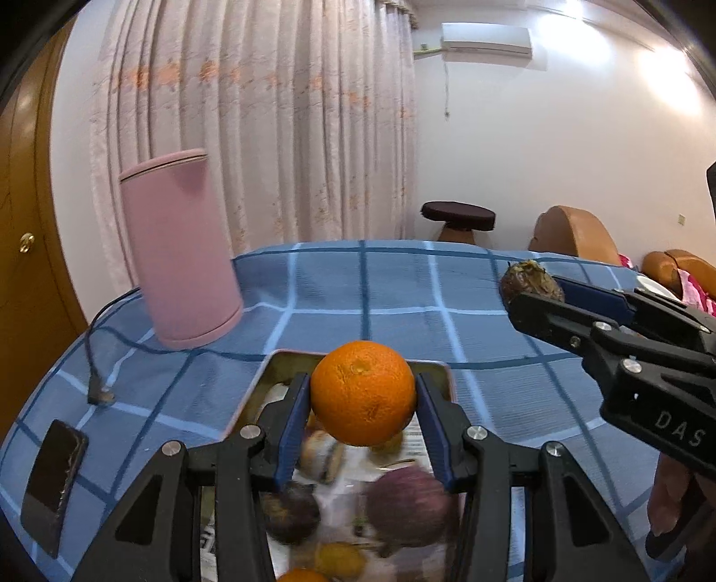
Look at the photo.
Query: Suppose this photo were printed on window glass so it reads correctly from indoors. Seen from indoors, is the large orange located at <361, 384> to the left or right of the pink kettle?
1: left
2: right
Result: 2
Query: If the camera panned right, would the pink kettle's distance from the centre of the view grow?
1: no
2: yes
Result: 2
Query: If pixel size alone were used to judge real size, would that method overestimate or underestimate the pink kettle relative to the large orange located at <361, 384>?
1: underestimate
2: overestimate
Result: 1
